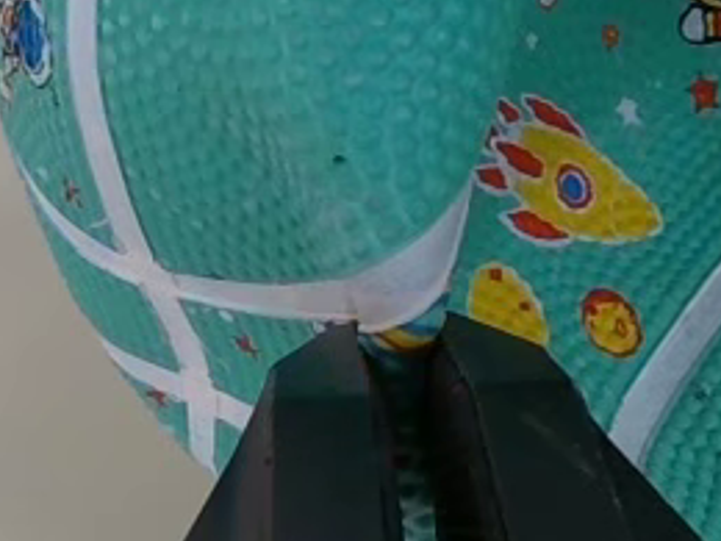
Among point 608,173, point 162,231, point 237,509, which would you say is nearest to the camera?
point 237,509

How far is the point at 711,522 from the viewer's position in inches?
4.70

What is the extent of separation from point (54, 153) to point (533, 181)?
2.24 inches

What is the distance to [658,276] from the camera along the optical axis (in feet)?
0.431

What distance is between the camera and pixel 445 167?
85 mm

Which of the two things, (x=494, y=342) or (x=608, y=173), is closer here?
(x=494, y=342)

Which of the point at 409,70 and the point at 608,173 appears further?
the point at 608,173

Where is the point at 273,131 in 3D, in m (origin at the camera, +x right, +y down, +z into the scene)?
(-0.007, -0.011, 0.084)

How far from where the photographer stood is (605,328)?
5.01 inches

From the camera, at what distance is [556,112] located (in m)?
0.133

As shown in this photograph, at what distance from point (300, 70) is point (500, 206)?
0.167ft

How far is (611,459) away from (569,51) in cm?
7.2

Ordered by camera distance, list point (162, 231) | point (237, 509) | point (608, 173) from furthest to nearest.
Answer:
point (608, 173) > point (162, 231) > point (237, 509)

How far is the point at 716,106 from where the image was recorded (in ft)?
0.455

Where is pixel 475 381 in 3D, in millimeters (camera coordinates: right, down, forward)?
(8, 8, 80)

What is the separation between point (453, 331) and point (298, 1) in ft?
0.096

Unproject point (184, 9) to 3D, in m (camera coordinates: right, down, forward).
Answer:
(-0.014, -0.020, 0.083)

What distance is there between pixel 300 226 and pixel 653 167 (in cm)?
6.4

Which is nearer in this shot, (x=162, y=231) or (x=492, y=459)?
(x=492, y=459)

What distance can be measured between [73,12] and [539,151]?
0.063m

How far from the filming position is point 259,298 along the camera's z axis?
9.5 cm

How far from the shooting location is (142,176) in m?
0.093

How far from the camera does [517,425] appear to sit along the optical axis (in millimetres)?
76
